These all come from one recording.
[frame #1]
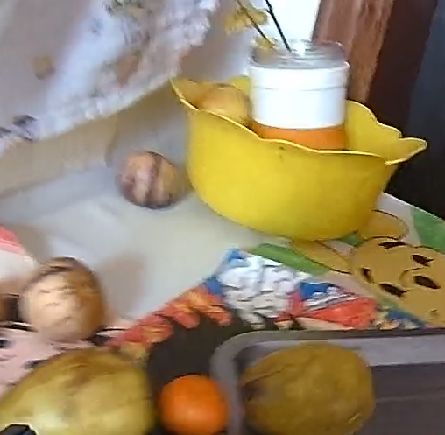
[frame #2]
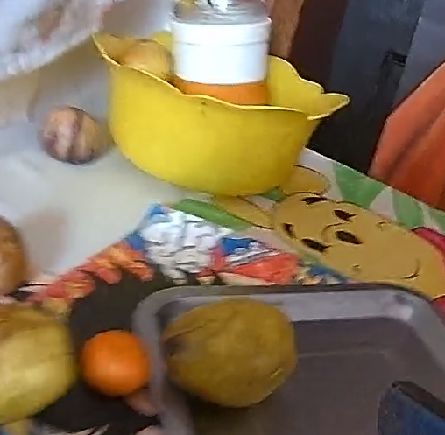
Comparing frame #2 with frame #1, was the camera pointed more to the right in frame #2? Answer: yes
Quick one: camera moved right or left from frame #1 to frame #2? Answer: right
